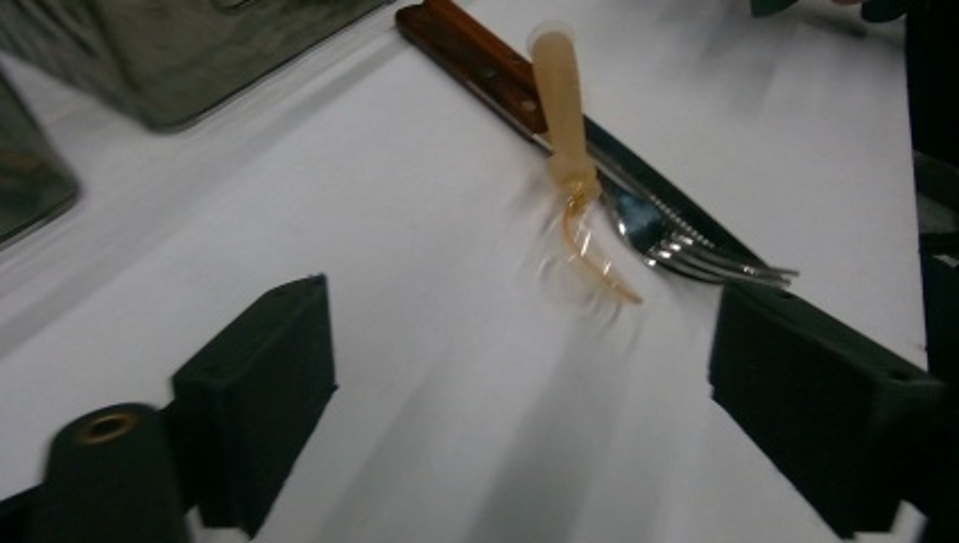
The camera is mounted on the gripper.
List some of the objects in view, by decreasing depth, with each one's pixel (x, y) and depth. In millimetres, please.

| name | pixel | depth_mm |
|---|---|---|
| knife with wooden handle | [444, 32] | 220 |
| silver metal fork | [663, 238] | 170 |
| gray metal container | [163, 64] | 161 |

